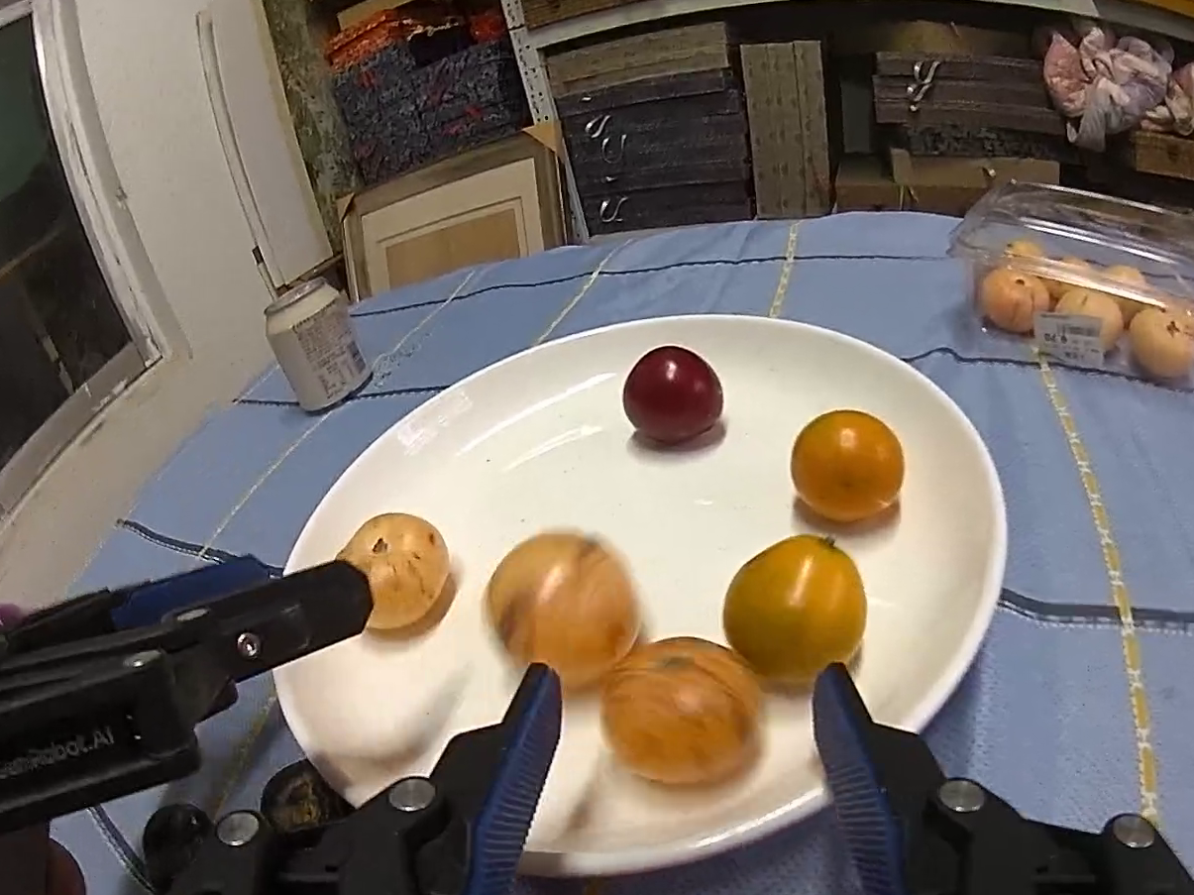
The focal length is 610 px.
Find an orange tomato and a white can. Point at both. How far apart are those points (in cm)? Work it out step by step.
Orange tomato: at (845, 463), depth ≈ 18.8 cm
White can: at (311, 338), depth ≈ 36.4 cm
Gap across the image ≈ 33.9 cm
Depth gap = 36.4 - 18.8 = 17.6 cm
Straight-line distance = √(gap across the image² + depth gap²) = √(33.9² + 17.6²) = 38.2 cm
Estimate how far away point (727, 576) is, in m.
0.203
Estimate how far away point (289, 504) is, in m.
0.311
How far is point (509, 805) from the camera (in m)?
0.083
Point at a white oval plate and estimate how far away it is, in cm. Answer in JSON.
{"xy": [532, 445], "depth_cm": 27.9}
